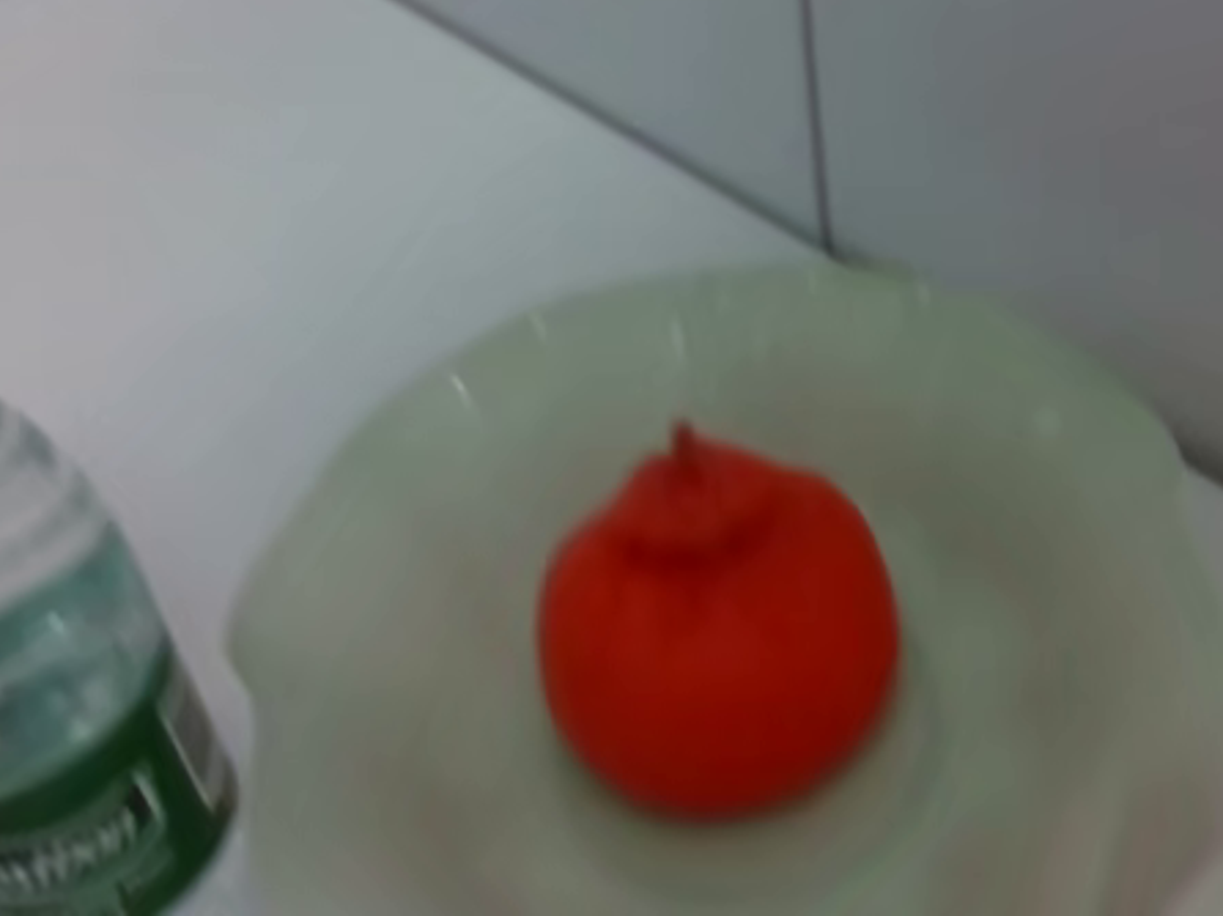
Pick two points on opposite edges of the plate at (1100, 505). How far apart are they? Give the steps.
Real size ≈ 21.7 cm
Edge pixels: (245, 588), (1210, 588)
Size in pixels = 1210 − 245 = 965 px
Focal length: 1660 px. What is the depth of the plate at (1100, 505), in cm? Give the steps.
Depth = focal length × real size ÷ size in pixels = 1660 × 21.7 ÷ 965 = 37.3 cm
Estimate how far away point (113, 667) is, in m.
0.316
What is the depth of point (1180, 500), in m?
0.391
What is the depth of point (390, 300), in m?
0.549
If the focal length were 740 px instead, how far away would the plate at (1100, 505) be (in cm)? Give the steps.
Depth = focal length × real size ÷ size in pixels = 740 × 21.7 ÷ 965 = 16.6 cm
